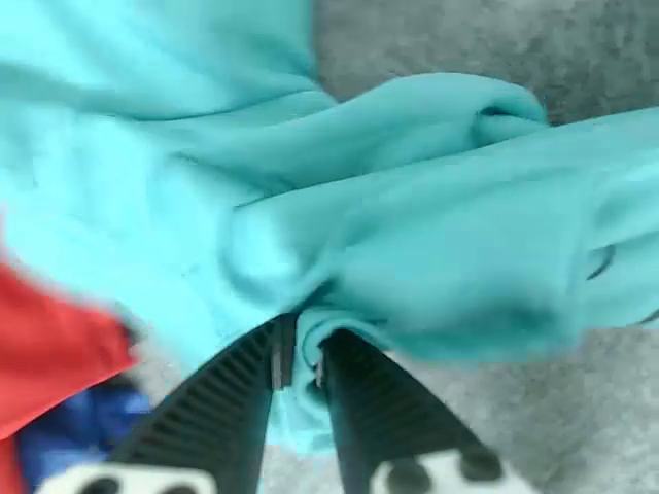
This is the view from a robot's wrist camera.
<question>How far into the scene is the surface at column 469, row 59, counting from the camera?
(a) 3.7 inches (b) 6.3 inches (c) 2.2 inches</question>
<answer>b</answer>
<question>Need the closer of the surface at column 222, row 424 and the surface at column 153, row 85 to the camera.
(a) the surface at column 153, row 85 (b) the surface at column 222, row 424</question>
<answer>b</answer>
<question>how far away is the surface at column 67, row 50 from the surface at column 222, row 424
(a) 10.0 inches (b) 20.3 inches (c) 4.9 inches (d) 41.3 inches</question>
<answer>c</answer>
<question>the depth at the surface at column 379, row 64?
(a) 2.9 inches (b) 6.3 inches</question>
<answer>b</answer>
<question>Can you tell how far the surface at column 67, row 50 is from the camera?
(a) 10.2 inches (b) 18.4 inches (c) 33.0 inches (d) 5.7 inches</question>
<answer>d</answer>
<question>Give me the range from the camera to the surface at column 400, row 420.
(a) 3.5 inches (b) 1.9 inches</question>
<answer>a</answer>
